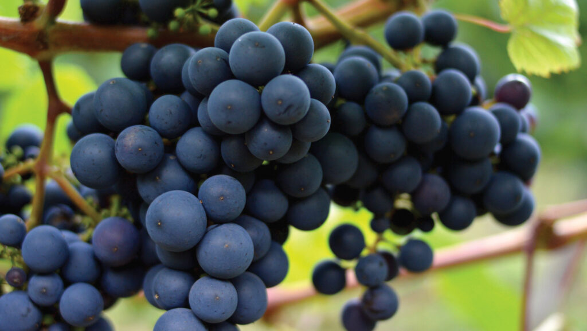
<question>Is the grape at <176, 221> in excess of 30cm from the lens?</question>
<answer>no</answer>
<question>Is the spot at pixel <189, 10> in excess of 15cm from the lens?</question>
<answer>yes</answer>
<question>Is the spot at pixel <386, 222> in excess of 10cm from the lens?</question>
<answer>yes</answer>
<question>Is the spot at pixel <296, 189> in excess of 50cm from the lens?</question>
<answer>no</answer>
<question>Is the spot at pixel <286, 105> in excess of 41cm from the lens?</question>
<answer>no</answer>
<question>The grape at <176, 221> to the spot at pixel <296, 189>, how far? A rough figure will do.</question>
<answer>It's about 4cm.</answer>
